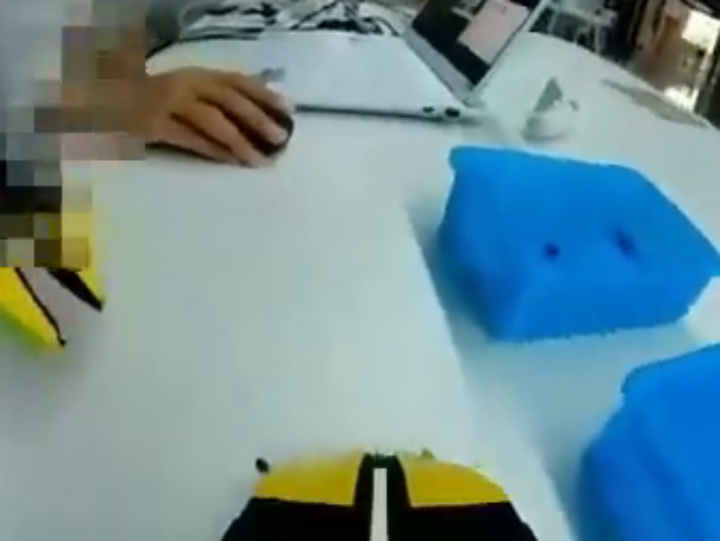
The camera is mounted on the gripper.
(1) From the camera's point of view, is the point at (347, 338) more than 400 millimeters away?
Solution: No
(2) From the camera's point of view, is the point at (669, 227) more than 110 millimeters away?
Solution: Yes
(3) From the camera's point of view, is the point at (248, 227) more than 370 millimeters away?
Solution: No
